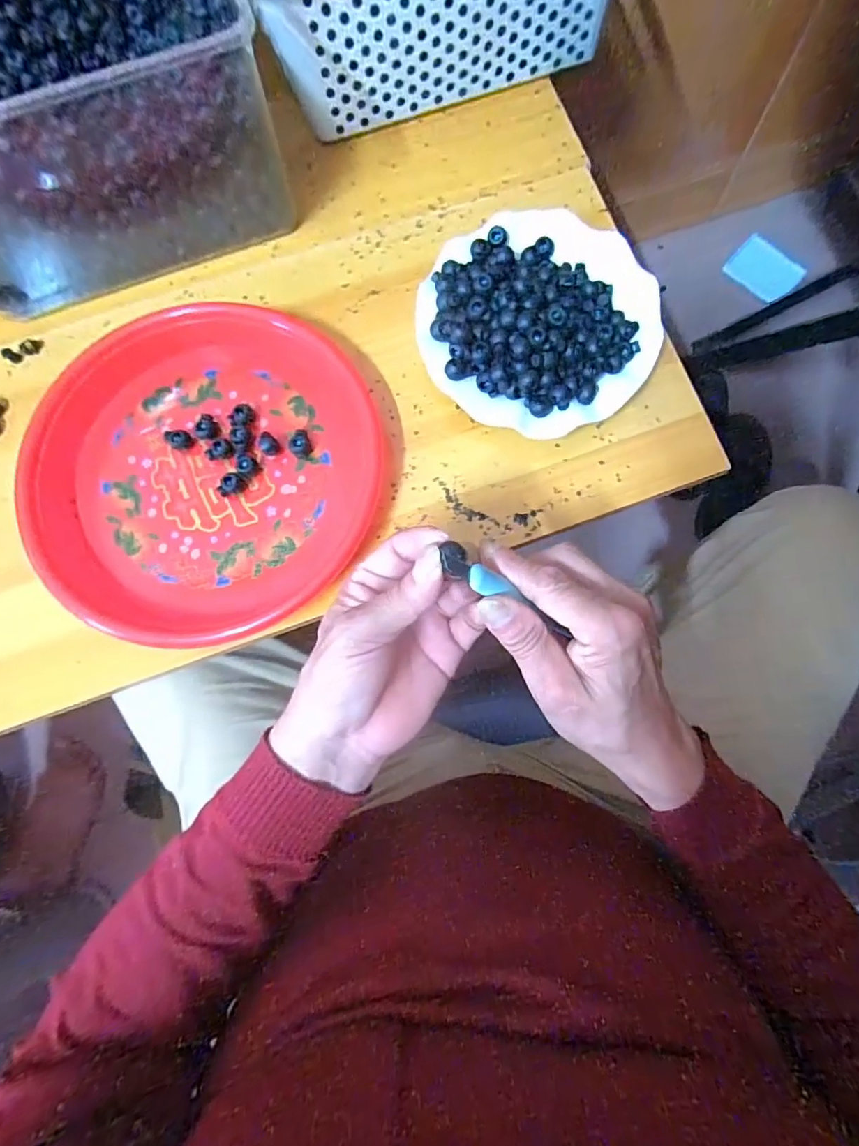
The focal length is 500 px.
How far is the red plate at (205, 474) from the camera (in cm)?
37.2
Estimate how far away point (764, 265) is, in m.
0.974
